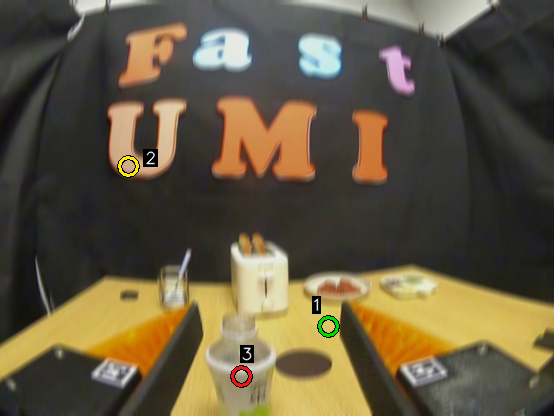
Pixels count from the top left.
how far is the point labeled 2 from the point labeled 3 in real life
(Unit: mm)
828 millimeters
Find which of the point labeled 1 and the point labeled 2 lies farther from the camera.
the point labeled 2
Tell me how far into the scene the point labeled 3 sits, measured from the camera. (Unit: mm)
189 millimeters
